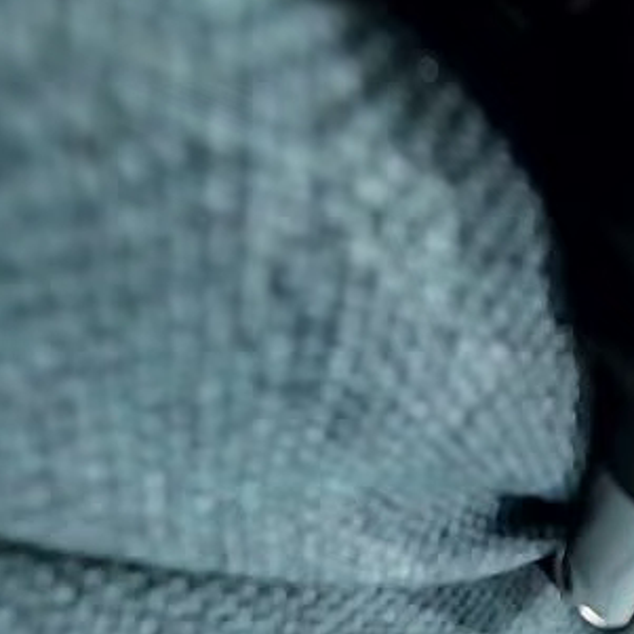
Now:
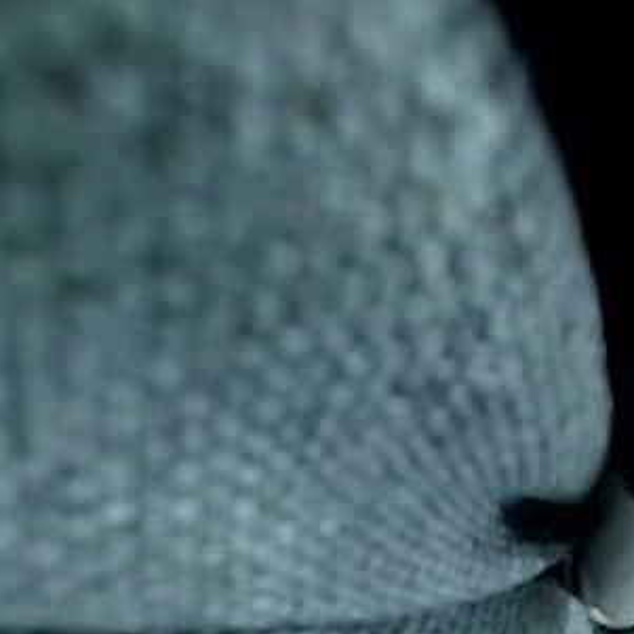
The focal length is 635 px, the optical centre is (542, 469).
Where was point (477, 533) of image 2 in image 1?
moved
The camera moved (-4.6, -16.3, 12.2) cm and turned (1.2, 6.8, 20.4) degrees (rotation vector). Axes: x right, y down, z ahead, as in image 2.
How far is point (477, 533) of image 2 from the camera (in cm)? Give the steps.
In image 1: it moved, so can't triangulate
Depth ≈ 7.5 cm
